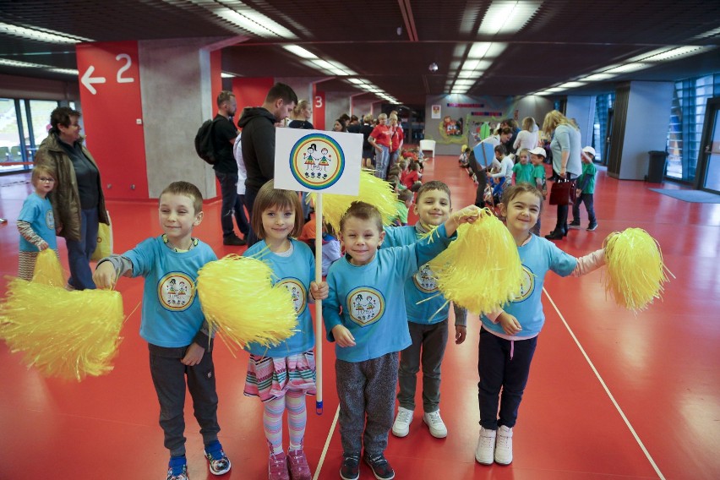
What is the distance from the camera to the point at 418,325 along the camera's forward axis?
2166 mm

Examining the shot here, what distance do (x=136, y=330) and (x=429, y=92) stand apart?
20.1m

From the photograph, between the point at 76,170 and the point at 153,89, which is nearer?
the point at 76,170

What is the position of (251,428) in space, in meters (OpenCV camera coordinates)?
(-0.53, 0.92, 2.30)

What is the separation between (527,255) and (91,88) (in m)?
8.49

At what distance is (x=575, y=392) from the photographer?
265cm

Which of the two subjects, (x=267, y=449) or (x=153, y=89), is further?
(x=153, y=89)

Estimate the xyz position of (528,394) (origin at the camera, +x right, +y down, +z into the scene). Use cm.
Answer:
(95, 87, 263)

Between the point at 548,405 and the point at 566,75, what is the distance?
12271 mm

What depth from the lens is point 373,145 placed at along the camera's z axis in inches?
354

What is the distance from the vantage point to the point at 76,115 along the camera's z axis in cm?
319

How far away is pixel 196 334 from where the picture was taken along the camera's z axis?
1810mm

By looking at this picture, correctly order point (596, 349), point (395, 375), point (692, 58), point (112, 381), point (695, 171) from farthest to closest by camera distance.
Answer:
point (695, 171) → point (692, 58) → point (596, 349) → point (112, 381) → point (395, 375)

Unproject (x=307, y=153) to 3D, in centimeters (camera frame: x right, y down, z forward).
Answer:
(-20, -33, 181)

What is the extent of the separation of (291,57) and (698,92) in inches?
407

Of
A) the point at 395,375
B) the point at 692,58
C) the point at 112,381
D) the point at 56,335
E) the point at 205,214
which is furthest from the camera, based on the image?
the point at 692,58

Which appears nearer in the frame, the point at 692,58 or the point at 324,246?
the point at 324,246

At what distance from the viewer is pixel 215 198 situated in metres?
8.56

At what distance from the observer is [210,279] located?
1.59 meters

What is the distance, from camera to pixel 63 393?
8.48 feet

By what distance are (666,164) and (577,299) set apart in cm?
1184

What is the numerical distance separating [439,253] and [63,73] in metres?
15.5

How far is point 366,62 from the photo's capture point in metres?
10.9
